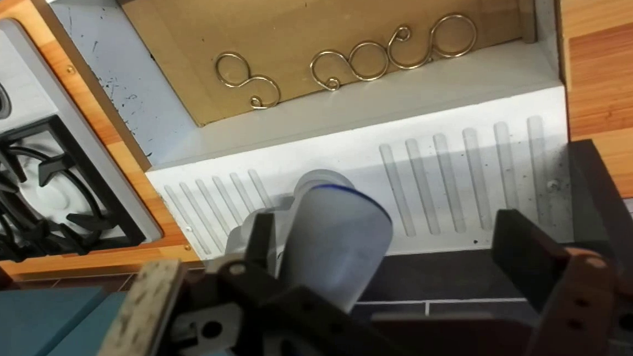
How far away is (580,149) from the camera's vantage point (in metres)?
0.224

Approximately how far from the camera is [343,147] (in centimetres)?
28.9

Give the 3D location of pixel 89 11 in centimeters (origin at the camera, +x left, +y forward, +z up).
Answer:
(18.9, 33.9, 13.9)

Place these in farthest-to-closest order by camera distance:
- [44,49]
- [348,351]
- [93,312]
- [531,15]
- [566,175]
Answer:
[93,312], [44,49], [531,15], [566,175], [348,351]

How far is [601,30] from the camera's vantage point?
0.651 ft

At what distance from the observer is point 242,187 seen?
1.128 ft

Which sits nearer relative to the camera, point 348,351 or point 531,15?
point 348,351

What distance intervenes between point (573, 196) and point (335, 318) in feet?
0.714

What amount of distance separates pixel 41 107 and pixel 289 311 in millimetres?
342

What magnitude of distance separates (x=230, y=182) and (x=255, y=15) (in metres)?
0.148

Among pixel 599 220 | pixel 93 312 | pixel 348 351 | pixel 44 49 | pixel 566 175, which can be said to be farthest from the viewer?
pixel 93 312

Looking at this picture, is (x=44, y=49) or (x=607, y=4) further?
(x=44, y=49)

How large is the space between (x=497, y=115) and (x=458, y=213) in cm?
7.8

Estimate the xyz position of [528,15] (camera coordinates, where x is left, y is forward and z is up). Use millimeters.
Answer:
(-146, 279, 112)

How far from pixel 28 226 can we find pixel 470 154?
43.0cm

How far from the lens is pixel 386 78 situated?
13.65 inches

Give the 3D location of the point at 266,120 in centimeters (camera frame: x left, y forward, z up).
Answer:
(4.7, 37.7, 5.3)

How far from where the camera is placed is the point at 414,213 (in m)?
0.299

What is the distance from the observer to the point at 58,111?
0.334 meters

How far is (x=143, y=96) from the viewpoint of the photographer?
382 millimetres

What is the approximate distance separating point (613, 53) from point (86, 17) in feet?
1.218

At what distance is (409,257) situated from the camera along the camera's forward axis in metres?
0.319

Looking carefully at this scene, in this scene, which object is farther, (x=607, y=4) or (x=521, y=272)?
(x=607, y=4)
